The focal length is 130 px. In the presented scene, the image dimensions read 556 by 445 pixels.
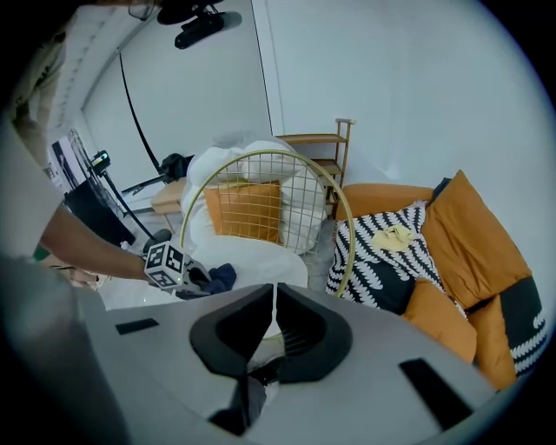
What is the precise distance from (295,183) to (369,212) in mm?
397

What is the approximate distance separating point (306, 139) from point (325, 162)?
1.120ft

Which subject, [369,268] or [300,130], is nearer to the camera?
[369,268]

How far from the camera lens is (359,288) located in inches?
15.83

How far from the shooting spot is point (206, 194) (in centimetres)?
64.3

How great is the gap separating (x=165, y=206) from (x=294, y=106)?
1.387m

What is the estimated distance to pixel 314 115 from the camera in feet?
2.771

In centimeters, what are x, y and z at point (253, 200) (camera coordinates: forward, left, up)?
(65.4, 12.9, 10.5)

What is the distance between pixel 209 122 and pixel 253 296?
1578 millimetres

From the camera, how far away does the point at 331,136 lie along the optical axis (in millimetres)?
826

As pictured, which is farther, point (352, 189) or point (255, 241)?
point (352, 189)

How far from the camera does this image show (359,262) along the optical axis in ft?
1.515

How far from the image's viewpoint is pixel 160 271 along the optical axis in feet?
0.666

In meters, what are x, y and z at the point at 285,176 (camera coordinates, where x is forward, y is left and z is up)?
(0.614, -0.033, 0.218)

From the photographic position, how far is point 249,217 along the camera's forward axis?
679 millimetres

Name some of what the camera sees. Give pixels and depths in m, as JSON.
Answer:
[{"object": "orange pillow", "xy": [245, 211], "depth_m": 0.669}, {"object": "black-and-white patterned cushion", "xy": [382, 252], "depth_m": 0.454}, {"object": "wooden shelf", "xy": [328, 166], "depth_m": 0.955}, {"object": "seat", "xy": [260, 269], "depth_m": 0.400}]

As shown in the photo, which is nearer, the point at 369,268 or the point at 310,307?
the point at 310,307

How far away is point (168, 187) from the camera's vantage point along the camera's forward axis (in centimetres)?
117.3
